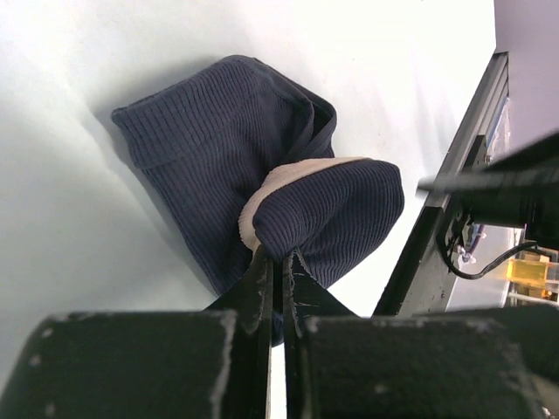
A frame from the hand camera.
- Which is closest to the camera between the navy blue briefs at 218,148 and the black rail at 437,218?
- The navy blue briefs.
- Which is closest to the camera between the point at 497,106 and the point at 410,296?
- The point at 410,296.
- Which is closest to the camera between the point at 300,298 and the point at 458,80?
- The point at 300,298.
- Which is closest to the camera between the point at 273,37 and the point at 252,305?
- The point at 252,305.
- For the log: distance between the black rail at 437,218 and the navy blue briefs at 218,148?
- 31.2cm.
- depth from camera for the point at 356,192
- 14.8cm.
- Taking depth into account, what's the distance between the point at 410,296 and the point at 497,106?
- 40.6cm.
